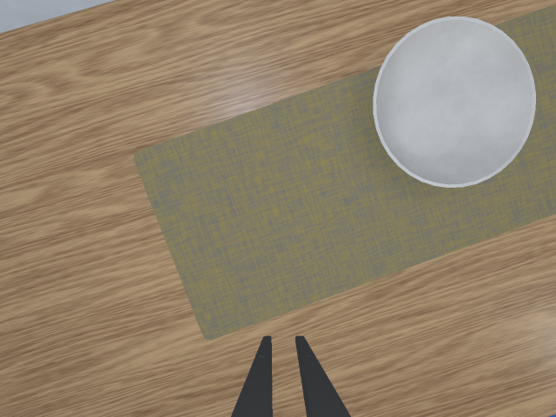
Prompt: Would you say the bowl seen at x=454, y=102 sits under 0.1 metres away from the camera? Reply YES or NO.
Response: NO

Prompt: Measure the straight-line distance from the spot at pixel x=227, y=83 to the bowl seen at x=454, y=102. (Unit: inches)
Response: 9.0 inches

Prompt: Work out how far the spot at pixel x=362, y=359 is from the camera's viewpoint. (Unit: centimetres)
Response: 32.7 centimetres

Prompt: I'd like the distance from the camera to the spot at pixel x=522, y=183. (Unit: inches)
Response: 12.6 inches

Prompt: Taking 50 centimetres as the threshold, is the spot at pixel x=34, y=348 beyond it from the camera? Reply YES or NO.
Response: NO

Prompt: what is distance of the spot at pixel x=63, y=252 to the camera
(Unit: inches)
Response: 12.0 inches

